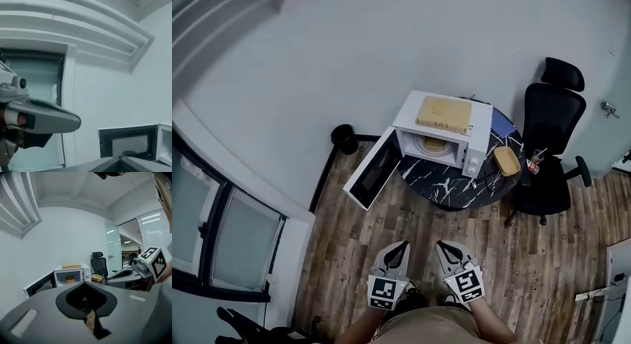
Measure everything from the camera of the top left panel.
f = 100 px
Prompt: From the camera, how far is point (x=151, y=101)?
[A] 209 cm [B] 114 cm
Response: B

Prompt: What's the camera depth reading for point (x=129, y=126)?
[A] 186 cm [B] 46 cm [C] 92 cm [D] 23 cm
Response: B

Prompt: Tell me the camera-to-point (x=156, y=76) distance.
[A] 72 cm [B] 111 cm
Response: B

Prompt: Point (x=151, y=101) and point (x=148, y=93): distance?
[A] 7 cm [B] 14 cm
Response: B

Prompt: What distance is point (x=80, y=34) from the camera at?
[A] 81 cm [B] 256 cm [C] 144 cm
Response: C

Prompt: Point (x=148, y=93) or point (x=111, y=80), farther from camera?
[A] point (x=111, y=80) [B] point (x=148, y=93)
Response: A

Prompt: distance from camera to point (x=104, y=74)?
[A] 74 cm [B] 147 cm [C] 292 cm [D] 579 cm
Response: B

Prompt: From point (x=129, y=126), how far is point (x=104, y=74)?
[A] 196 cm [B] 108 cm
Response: B

